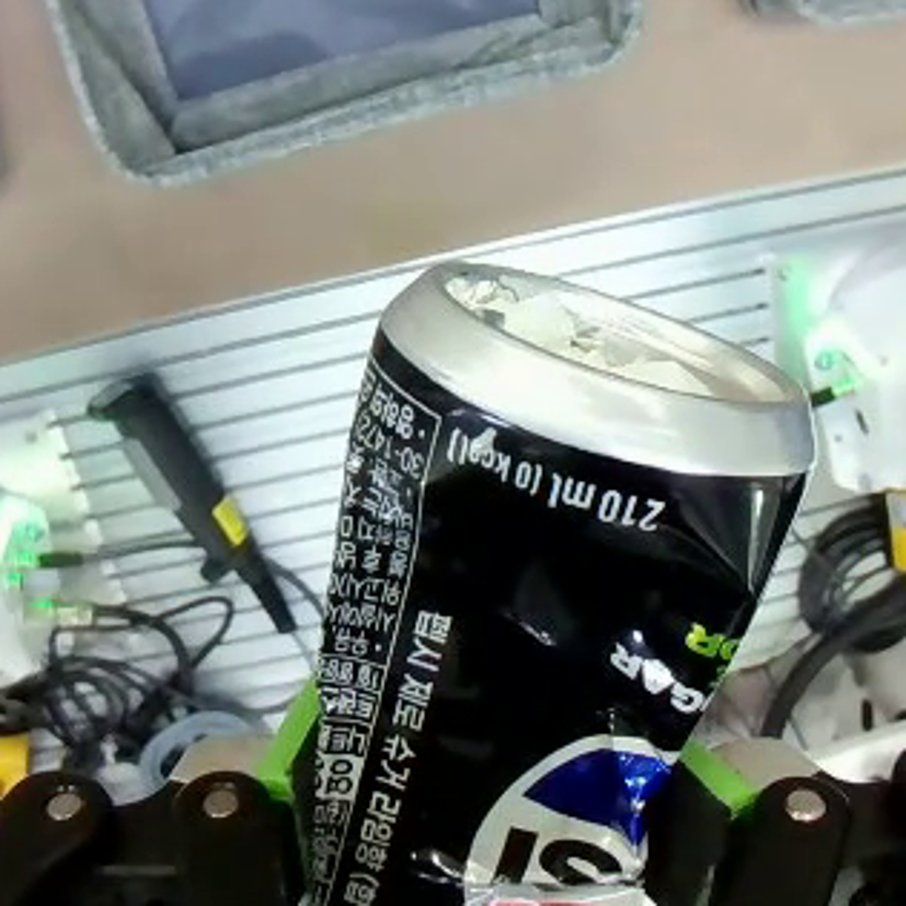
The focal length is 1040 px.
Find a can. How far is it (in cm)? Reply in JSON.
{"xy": [577, 471], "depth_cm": 9.5}
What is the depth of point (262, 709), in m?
0.94
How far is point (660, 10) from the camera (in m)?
0.56
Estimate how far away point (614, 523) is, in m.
0.10
